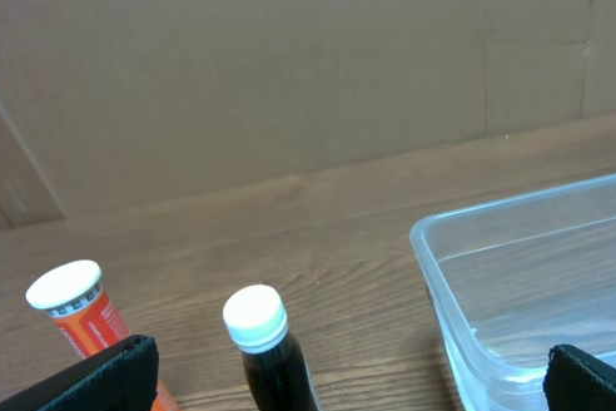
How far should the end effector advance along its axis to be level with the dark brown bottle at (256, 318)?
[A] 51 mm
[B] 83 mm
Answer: B
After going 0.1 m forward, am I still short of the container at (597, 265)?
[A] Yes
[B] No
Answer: A
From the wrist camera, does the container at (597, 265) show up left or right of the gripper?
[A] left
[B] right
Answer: B
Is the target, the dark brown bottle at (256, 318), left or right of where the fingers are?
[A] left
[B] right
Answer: A
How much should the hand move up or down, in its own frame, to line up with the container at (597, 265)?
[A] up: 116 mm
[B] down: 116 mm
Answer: B
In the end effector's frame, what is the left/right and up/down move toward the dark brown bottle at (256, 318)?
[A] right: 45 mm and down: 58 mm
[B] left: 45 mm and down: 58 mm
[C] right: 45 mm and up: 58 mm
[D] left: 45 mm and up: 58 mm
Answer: B
